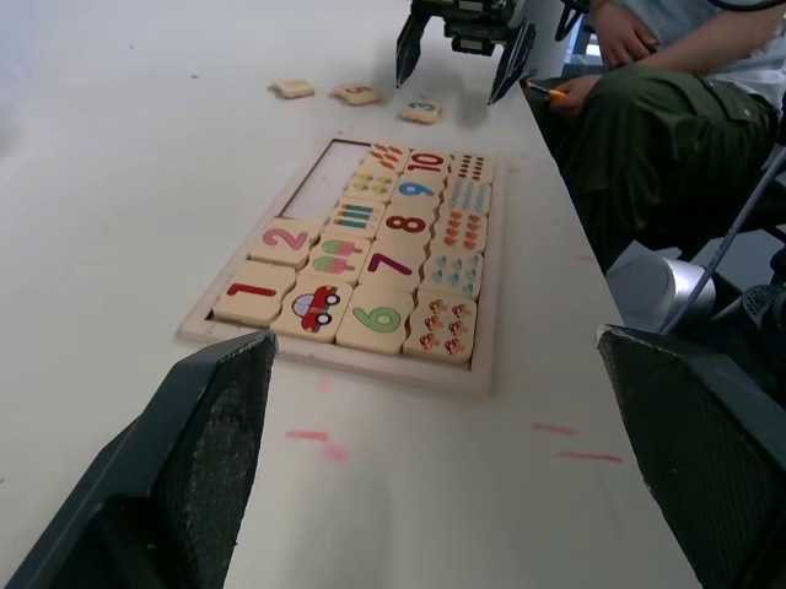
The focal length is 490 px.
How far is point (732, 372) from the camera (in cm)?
7.2
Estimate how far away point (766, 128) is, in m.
0.804
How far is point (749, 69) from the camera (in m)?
0.903
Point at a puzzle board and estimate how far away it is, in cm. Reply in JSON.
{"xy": [370, 266], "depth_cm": 23.4}
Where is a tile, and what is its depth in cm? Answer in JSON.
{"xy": [372, 325], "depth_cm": 20.4}
